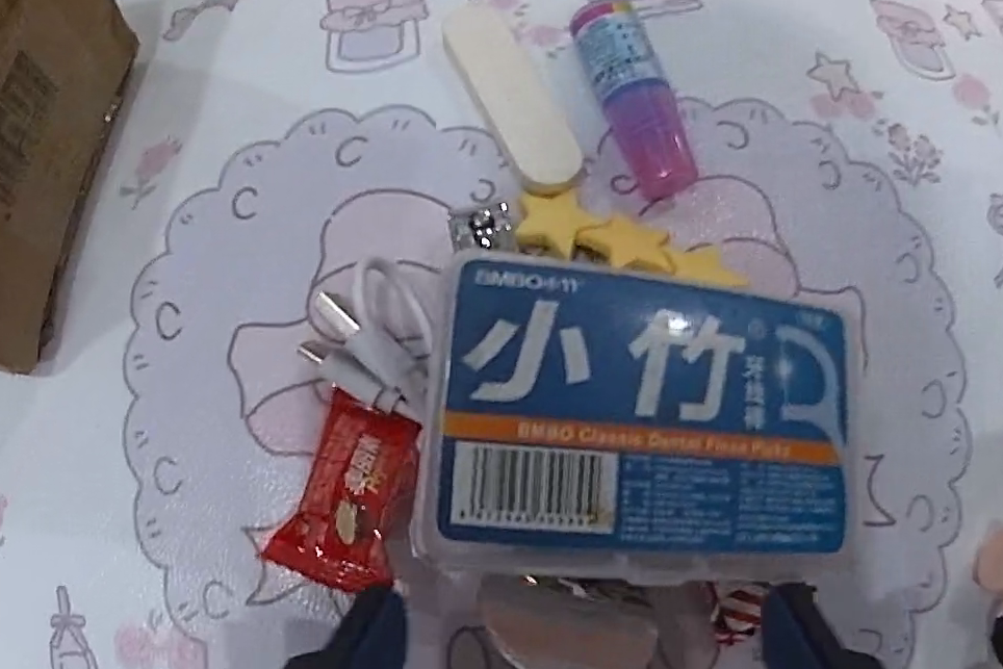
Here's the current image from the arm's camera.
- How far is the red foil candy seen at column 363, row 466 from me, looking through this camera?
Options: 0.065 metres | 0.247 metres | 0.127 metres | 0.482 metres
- 0.127 metres
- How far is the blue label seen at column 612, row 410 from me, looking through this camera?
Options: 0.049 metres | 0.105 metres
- 0.105 metres
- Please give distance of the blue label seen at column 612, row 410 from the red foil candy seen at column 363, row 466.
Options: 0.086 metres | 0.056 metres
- 0.056 metres
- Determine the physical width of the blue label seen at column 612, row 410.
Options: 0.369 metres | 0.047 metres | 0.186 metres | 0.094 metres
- 0.047 metres
